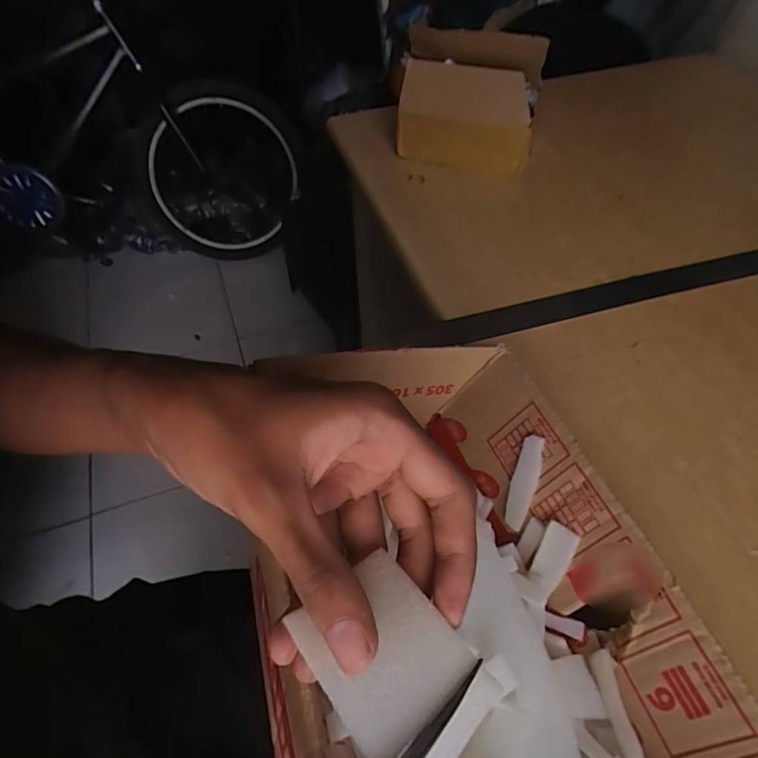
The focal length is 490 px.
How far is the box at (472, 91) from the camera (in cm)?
51.0
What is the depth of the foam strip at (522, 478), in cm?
28.9
